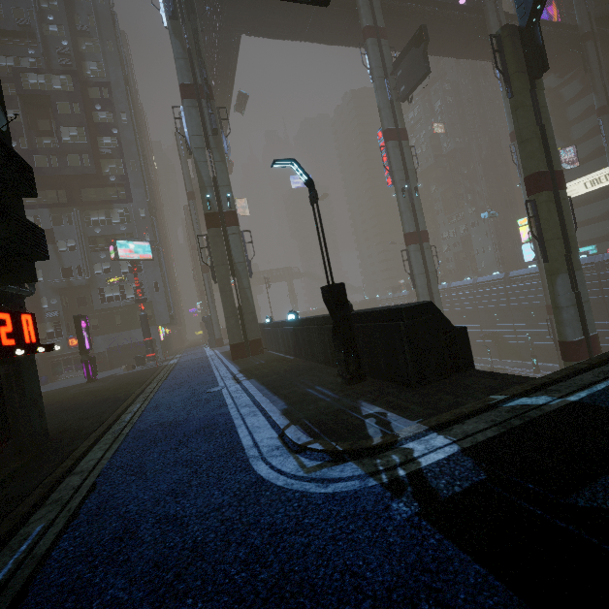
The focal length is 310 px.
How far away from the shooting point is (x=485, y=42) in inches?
1446

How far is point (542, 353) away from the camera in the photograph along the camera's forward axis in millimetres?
45801

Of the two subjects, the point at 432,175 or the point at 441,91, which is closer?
the point at 441,91

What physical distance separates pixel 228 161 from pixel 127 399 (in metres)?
43.4

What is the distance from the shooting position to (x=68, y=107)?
3466cm

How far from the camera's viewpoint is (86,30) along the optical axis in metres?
36.8

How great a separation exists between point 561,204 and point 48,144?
158 ft

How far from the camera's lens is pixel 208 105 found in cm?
2093

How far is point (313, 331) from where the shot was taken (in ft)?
43.1

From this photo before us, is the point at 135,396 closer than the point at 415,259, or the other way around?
the point at 135,396

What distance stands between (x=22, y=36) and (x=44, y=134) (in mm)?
12039

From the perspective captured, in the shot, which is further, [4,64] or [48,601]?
[4,64]

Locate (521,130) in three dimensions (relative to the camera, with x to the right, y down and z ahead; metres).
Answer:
(11.54, -9.26, 16.64)

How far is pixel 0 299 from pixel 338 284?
28.6 ft

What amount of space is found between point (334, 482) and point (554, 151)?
69.1 ft

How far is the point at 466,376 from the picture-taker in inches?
302

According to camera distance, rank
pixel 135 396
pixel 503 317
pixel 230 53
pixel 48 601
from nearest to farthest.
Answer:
pixel 48 601 → pixel 135 396 → pixel 230 53 → pixel 503 317

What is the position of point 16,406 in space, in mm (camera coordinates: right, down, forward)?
(-7318, 2607, 7836)

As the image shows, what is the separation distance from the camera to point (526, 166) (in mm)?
16700

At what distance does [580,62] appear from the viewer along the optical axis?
142 ft

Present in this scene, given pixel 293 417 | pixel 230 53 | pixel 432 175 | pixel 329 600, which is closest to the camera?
pixel 329 600

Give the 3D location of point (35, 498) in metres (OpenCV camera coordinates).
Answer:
(-4.82, 3.49, 5.51)

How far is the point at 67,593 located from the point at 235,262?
1913 centimetres
